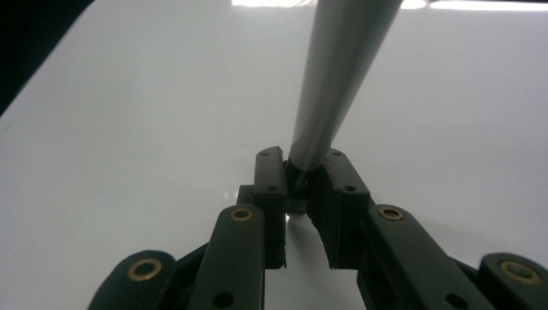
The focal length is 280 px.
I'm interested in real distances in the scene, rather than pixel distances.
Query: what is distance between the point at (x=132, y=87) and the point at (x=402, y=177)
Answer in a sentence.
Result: In the real scene, the point at (x=132, y=87) and the point at (x=402, y=177) are separated by 198 millimeters, point to point.
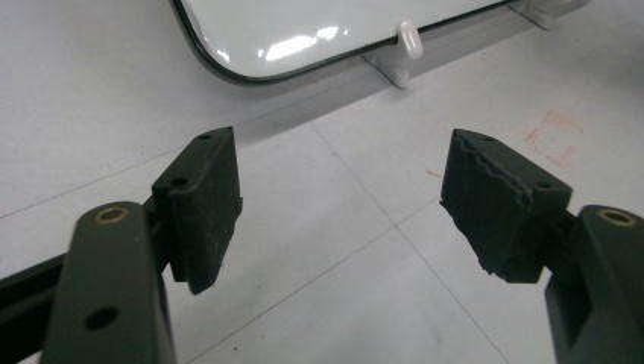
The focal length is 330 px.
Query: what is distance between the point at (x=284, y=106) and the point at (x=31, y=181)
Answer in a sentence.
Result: In the real scene, the point at (x=284, y=106) and the point at (x=31, y=181) are separated by 124 millimeters, point to point.
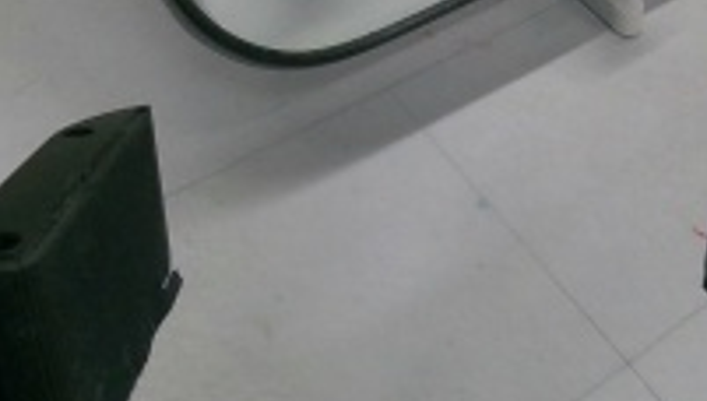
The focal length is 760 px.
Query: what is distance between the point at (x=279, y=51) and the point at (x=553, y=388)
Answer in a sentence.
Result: In the real scene, the point at (x=279, y=51) and the point at (x=553, y=388) are separated by 90 millimeters, point to point.
